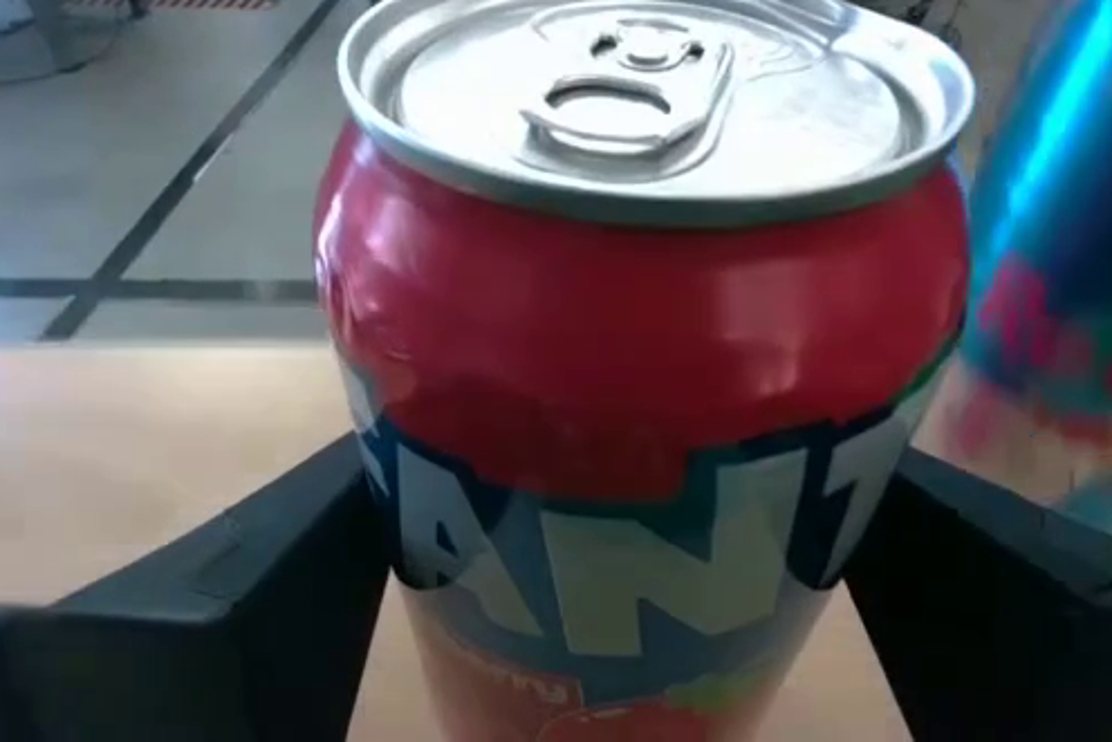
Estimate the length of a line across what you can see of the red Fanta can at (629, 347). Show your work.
True size ≈ 5.7 cm
Edge pixels: (335, 347), (953, 347)
Size in the image = 953 - 335 = 618 px
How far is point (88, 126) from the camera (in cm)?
216.0
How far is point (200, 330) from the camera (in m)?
1.495
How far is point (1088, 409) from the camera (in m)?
0.112
